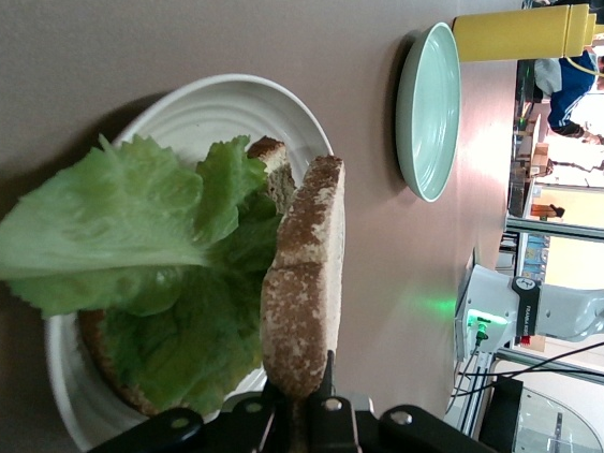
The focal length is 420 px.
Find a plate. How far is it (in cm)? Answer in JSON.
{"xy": [428, 100], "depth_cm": 51.3}
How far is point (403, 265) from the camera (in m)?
0.521
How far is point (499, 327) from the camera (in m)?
0.879
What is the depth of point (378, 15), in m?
0.373
